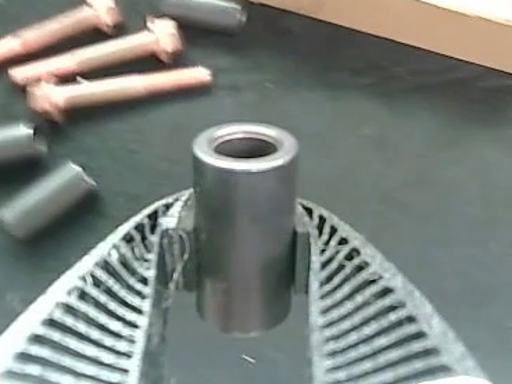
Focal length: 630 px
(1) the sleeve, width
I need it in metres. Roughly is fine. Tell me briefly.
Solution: About 0.02 metres across.
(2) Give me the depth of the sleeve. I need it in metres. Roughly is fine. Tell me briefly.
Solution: 0.11 metres, roughly.
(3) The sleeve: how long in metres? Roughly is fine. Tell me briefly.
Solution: Maybe 0.04 metres.
